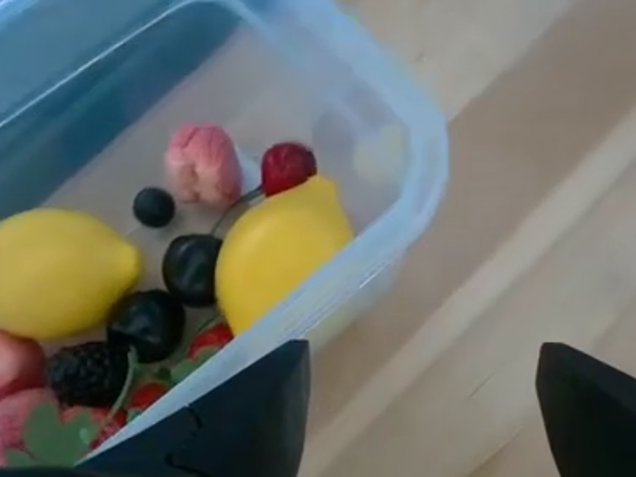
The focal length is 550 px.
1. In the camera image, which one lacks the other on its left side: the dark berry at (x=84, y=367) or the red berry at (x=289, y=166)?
the dark berry
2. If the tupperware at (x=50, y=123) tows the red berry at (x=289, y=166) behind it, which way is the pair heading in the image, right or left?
left
